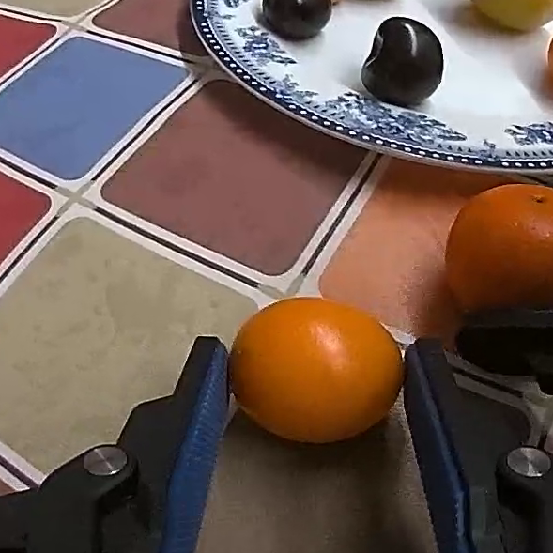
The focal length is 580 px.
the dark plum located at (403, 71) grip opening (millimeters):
26
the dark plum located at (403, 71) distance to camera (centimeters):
18.9
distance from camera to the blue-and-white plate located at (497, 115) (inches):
7.8
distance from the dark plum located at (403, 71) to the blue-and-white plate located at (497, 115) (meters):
0.039
